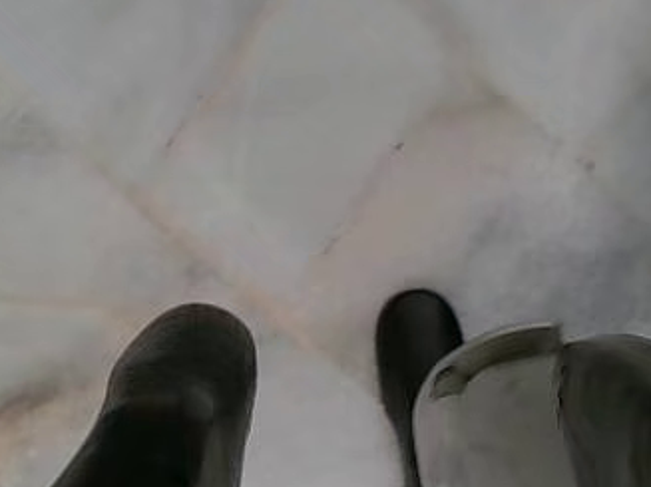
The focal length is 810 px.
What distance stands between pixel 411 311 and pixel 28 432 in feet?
1.033

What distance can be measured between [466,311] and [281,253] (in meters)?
0.152

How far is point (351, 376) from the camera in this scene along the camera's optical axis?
63.0cm

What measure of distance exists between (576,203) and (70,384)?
0.423 meters

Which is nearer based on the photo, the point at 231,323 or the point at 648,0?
the point at 231,323

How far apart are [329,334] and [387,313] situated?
0.048 meters

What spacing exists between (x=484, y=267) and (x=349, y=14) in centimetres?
22.3

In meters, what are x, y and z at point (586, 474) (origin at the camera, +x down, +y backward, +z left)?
(0.029, -0.097, -0.032)

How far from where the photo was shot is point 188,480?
6.2 cm

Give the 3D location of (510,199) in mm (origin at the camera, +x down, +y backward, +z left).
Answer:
(-34, -639, -146)

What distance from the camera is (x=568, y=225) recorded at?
0.639 metres

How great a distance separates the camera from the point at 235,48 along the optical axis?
0.643m

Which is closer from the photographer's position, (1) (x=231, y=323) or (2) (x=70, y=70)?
(1) (x=231, y=323)

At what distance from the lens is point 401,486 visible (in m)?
0.624

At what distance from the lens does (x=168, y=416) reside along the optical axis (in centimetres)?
6.9

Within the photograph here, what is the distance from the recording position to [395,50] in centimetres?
64.4

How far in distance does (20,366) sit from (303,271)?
0.234 meters

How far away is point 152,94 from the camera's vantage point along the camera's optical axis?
641 millimetres

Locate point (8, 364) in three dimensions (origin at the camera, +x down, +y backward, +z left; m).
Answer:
(0.096, -0.633, 0.248)

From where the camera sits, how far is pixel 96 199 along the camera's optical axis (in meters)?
0.638
